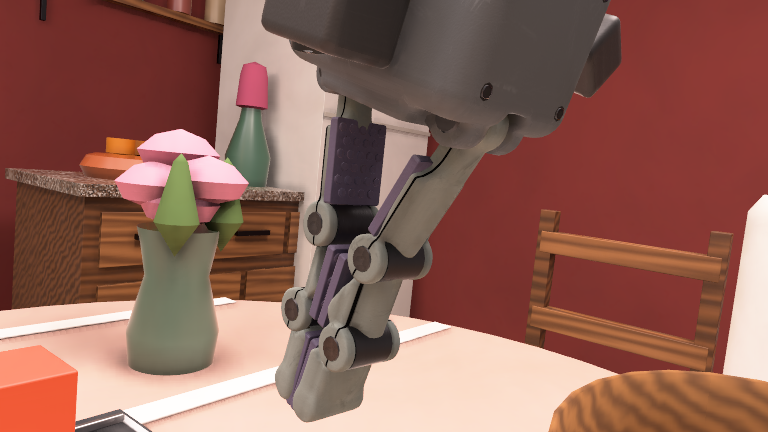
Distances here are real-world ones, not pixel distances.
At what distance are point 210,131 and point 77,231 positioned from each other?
1485mm

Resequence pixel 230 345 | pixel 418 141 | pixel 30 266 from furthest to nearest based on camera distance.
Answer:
1. pixel 418 141
2. pixel 30 266
3. pixel 230 345

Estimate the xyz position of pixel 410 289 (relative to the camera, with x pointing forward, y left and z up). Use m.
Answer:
(3.015, -0.145, -0.401)

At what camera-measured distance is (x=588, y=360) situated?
250.9cm

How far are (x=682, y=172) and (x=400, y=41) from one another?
246.3cm

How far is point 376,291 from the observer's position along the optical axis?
16.9 centimetres

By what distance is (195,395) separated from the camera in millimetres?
597

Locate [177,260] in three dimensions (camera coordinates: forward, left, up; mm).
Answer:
(649, 243, -52)

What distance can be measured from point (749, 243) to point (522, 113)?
58.7 cm

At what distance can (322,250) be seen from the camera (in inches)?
7.20

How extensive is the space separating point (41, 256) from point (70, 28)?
1170 millimetres

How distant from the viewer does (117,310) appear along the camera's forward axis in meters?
0.885

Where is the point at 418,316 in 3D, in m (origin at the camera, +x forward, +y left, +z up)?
(3.090, -0.193, -0.562)

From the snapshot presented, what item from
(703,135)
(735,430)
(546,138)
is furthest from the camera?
(546,138)

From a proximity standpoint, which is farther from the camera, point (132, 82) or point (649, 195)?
point (132, 82)

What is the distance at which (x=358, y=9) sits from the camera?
12.3 cm

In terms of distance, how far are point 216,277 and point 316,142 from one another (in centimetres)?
69.5

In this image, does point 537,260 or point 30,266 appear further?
point 30,266

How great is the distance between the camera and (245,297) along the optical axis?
2.247m

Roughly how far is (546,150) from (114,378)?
91.49 inches

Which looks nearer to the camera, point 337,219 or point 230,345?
point 337,219

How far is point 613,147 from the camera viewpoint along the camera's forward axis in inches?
95.93

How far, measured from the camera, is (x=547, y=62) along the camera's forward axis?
13.8 centimetres
